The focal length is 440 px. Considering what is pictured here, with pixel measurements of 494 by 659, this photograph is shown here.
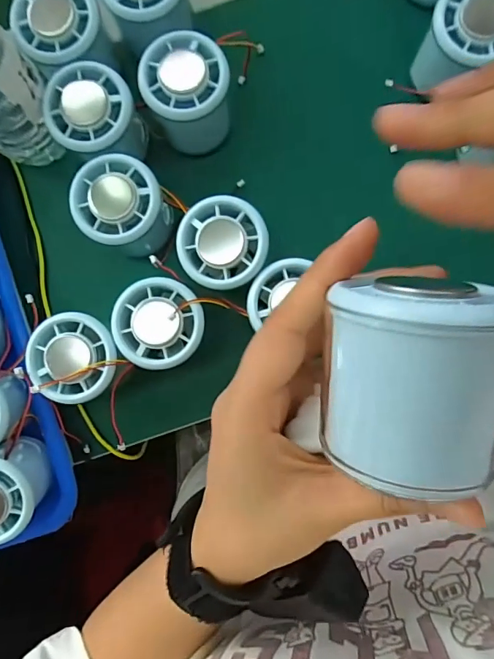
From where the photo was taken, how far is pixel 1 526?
0.909 ft

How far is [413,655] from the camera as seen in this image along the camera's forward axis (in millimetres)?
212

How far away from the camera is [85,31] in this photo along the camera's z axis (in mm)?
283

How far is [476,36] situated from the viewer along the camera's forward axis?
27.4cm

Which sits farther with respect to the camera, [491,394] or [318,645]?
[318,645]

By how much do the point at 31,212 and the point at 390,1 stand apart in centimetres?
31.9

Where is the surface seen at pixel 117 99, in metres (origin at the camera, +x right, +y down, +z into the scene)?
(-0.083, -0.147, 0.279)

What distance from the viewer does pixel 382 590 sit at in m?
0.267

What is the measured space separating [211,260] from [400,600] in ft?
0.755

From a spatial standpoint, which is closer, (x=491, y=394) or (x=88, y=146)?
(x=491, y=394)

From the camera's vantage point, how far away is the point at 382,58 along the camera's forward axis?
34.1cm

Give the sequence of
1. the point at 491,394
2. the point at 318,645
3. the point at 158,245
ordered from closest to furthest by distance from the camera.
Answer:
the point at 491,394 < the point at 318,645 < the point at 158,245

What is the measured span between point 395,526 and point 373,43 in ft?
1.199

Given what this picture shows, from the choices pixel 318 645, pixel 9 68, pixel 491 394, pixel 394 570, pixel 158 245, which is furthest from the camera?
pixel 158 245

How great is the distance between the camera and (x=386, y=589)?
0.266 metres

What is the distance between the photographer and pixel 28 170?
339 mm

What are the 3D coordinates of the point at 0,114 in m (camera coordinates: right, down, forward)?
(-0.171, -0.150, 0.303)

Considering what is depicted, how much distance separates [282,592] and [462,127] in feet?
0.681

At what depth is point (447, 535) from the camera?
28.4 centimetres

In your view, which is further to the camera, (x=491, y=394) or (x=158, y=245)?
(x=158, y=245)

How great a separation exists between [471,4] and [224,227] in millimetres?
208

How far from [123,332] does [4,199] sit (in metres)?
0.162

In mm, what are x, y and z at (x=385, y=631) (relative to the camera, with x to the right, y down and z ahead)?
(75, 163, 236)
